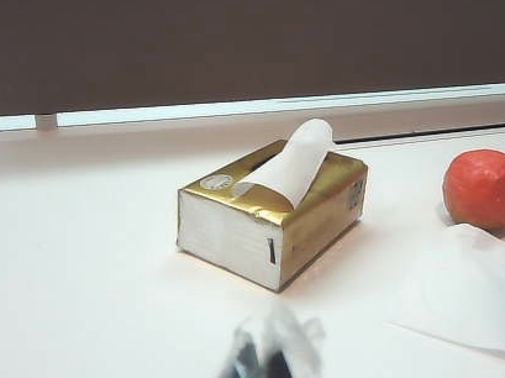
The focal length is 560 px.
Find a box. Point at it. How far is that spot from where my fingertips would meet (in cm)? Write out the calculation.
Where the fingertips would meet: pixel (259, 368), depth ≈ 9.5 cm
Box: pixel (252, 235), depth ≈ 39.4 cm
Ahead = object depth − fingertip depth = 39.4 − 9.5 = 29.9 cm
Right of the fingertips ≈ -3.4 cm
Down from the fingertips ≈ 2.7 cm
Total distance = √(ahead² + right² + down²) = √(29.9² + (-3.4)² + 2.7²) = 30.2 cm
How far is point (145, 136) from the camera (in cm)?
66.1
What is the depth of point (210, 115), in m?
0.746
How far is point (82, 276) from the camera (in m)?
0.407
